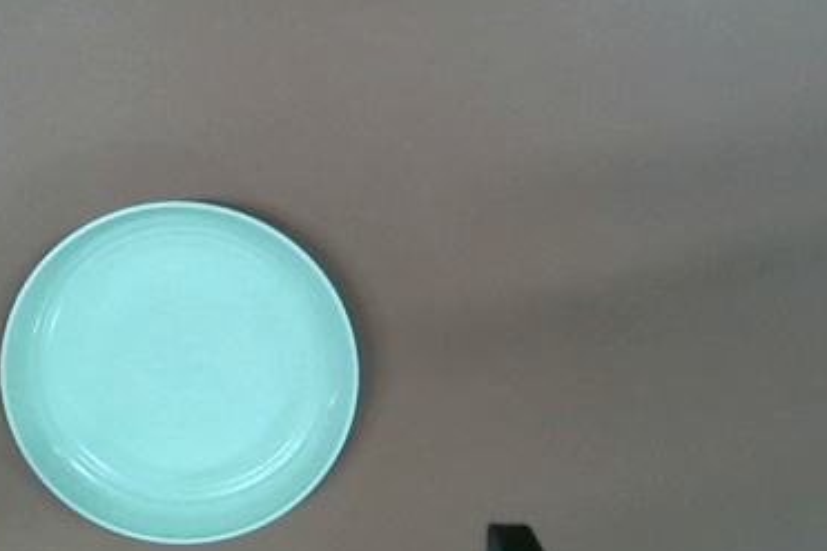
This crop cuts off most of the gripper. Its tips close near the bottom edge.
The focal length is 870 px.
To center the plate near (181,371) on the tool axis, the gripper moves 5.3 cm left and 6.0 cm down.
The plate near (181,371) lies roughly 33.8 cm from the fingertips.
